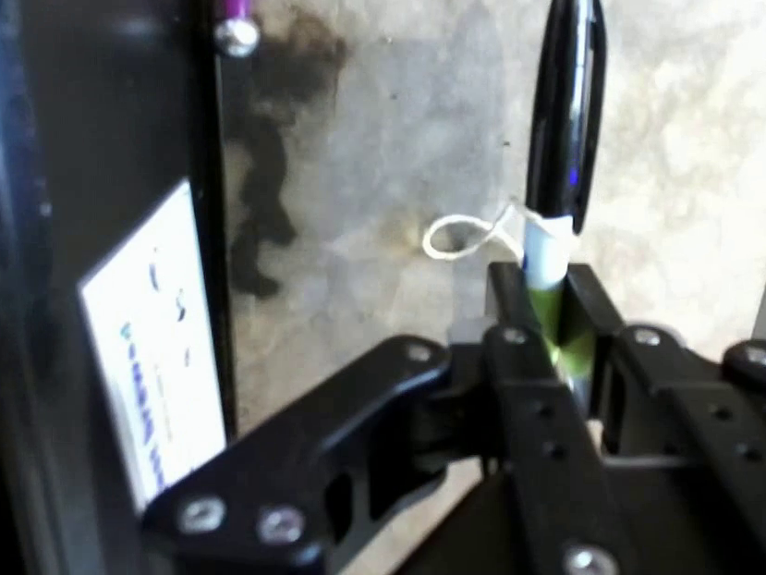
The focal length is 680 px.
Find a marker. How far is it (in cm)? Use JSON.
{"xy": [567, 100], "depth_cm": 15.0}
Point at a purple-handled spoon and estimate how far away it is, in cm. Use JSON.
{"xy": [235, 35], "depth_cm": 17.7}
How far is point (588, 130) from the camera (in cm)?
15.4
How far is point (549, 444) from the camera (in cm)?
9.1
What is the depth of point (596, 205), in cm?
20.4
